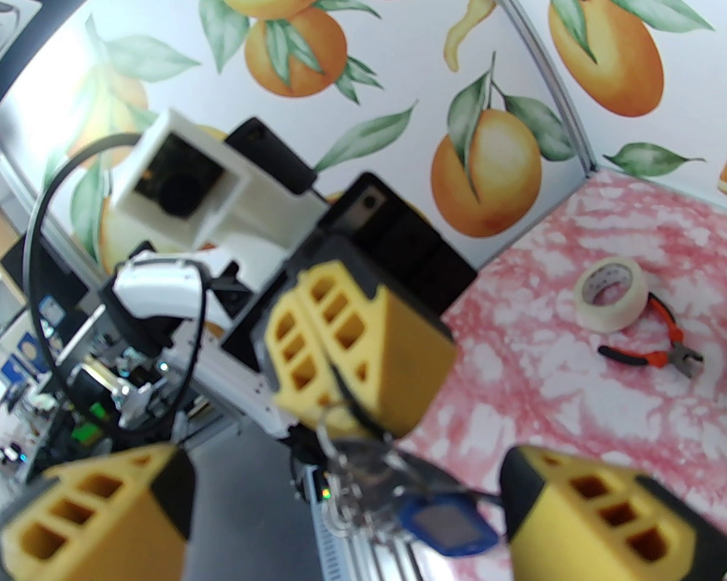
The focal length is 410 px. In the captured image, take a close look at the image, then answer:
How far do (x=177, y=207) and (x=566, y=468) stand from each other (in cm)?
14.6

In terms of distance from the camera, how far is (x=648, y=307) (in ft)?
1.49

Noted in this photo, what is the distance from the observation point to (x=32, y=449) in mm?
2213

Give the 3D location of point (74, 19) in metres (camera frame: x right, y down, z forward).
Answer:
(-0.557, -0.526, 0.465)

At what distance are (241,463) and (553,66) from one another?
1.07 metres

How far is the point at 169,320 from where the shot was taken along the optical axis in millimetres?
453

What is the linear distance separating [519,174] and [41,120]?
1.02 metres

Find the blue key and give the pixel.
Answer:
(447, 524)

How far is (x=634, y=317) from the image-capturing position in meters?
0.45

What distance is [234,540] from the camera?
1.918 feet

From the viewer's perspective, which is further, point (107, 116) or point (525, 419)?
point (107, 116)

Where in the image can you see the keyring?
(354, 478)

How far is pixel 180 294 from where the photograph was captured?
0.34 meters

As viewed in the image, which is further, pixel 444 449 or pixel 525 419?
pixel 444 449

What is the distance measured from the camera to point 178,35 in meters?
0.55

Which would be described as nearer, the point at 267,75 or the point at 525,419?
the point at 525,419

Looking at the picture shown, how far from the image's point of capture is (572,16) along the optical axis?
514mm

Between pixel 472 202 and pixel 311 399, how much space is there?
2.506ft

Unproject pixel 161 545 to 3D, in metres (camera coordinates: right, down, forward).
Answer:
(-0.044, 0.058, 0.066)
